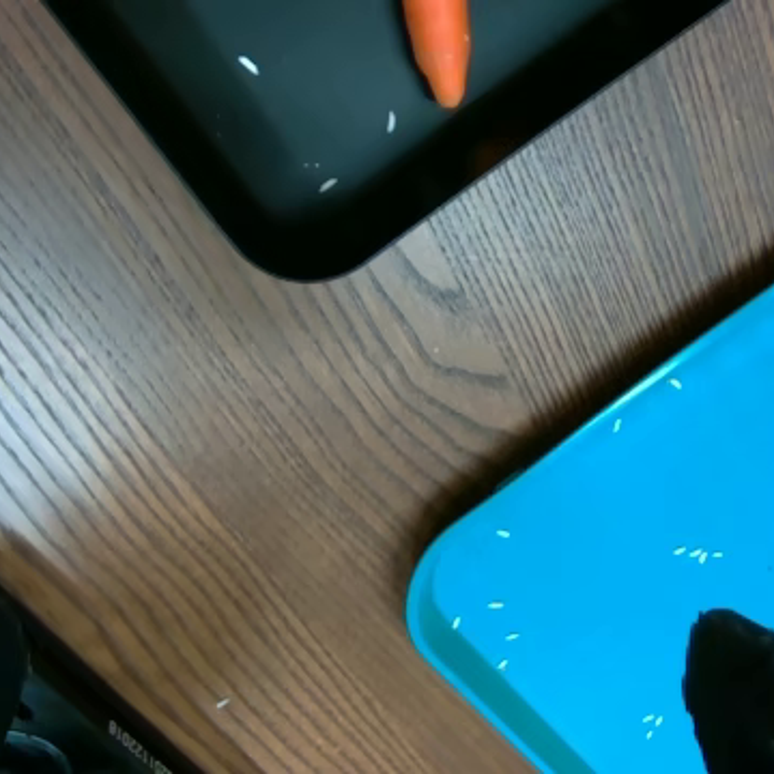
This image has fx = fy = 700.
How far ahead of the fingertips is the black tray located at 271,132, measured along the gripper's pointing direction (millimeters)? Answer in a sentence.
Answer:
For the fingertips to be even with the black tray located at 271,132, the arm must advance 153mm.
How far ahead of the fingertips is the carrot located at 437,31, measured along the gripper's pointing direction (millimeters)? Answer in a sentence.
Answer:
For the fingertips to be even with the carrot located at 437,31, the arm must advance 144mm.
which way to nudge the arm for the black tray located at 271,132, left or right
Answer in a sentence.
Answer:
To center on the black tray located at 271,132, the arm must translate left.
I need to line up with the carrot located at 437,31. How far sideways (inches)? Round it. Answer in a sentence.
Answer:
The horizontal offset in the image from the tool tip to the carrot located at 437,31 is 1in right.
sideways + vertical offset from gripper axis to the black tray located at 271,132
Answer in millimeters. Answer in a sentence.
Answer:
The alignment correction needed for the black tray located at 271,132 in the tool frame is 25mm left and 49mm up.
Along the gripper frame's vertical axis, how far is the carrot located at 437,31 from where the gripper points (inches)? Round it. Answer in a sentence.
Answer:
In the tool frame, the vertical correction needed to align with the carrot located at 437,31 is 3in up.
